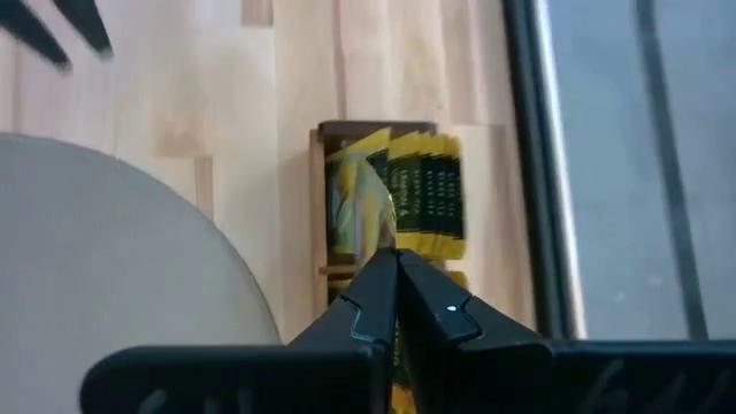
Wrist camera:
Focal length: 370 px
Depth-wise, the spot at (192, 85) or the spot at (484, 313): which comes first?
When the spot at (192, 85) and the spot at (484, 313) are compared by distance to the camera, the closer is the spot at (484, 313).
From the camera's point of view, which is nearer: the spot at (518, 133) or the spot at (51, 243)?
When the spot at (518, 133) and the spot at (51, 243) are compared by distance to the camera, the closer is the spot at (51, 243).
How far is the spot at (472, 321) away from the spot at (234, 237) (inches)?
Going straight from the spot at (472, 321) to the spot at (234, 237) covers 8.5 in.
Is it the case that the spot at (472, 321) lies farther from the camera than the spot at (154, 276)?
no
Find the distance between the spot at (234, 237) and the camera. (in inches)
The spot at (234, 237) lies at roughly 10.0 in from the camera.
